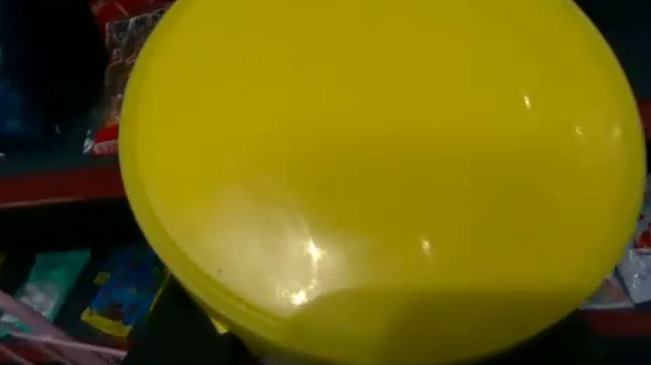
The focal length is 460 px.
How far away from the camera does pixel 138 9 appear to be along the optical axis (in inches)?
23.64

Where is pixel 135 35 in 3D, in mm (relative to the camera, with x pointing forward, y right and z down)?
(588, -249, -193)

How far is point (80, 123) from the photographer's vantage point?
0.64m

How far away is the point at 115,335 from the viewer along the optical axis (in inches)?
32.49

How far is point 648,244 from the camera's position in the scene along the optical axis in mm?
772

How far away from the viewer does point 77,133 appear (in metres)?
0.62

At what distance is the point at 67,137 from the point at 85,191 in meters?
0.12

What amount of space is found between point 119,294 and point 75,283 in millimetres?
154

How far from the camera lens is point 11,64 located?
1.989 feet

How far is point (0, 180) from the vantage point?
0.57 metres

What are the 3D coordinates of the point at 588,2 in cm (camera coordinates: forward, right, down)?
(63.4, 36.3, -24.9)

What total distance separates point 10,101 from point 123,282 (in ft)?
1.41

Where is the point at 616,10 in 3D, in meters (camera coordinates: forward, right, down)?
(0.611, 0.386, -0.228)

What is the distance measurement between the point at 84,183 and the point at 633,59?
26.08 inches

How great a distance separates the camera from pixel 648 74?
0.50 meters

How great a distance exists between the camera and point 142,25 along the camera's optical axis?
0.59 m
